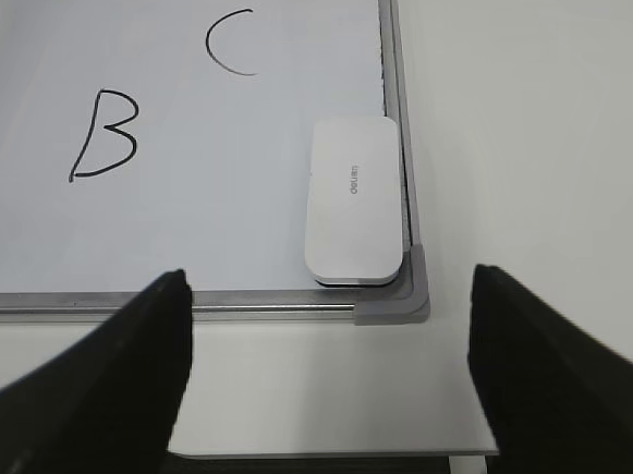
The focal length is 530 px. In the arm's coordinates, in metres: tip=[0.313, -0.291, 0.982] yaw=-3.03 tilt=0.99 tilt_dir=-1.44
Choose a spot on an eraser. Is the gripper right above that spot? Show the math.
Eraser: pixel (355, 199)
Spot straight below the gripper: (335, 438)
Offset right in the picture ≈ 0.017 m
Offset up in the picture ≈ 0.135 m
Picture right, in the arm's axes = (cos(yaw), sin(yaw)) = (cos(-3.03), sin(-3.03)) = (-0.994, -0.111)
Picture up, in the arm's axes = (-sin(yaw), cos(yaw)) = (0.111, -0.994)
Move = offset right × picture right + offset up × picture up = 0.017 × (-0.994, -0.111) + 0.135 × (0.111, -0.994) = (-0.002, -0.136) m
Goal = tip + move = (0.313, -0.291) + (-0.002, -0.136) = (0.311, -0.427) m
Length of the move = √((-0.002)² + (-0.136)²) = 0.136 m
Lined up (within 0.02 m)? 0.136 ≥ 0.02, so no
